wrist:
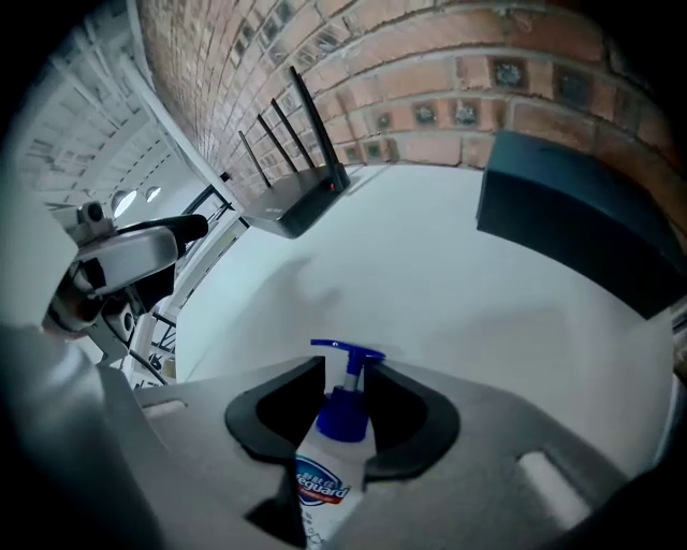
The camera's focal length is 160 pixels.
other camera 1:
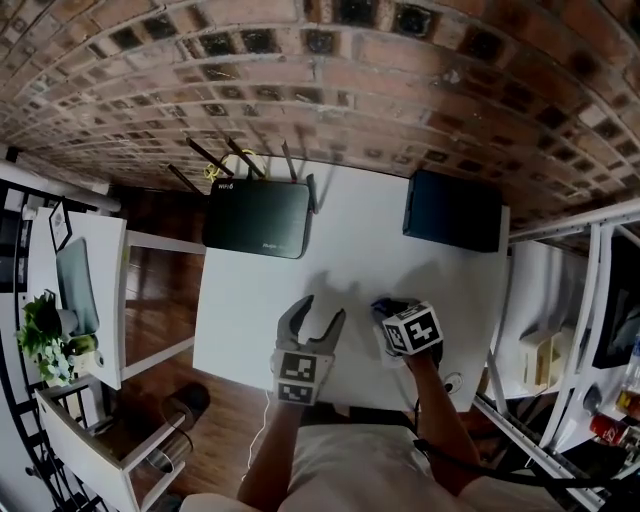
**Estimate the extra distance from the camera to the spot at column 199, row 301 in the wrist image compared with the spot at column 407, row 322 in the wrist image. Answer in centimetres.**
about 18.4 cm

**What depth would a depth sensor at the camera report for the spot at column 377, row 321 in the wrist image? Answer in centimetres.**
about 13.3 cm

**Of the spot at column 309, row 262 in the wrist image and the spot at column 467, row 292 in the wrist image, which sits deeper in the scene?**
the spot at column 309, row 262 in the wrist image

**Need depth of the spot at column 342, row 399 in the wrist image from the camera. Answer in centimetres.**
about 9.7 cm

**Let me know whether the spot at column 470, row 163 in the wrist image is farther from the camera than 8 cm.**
yes

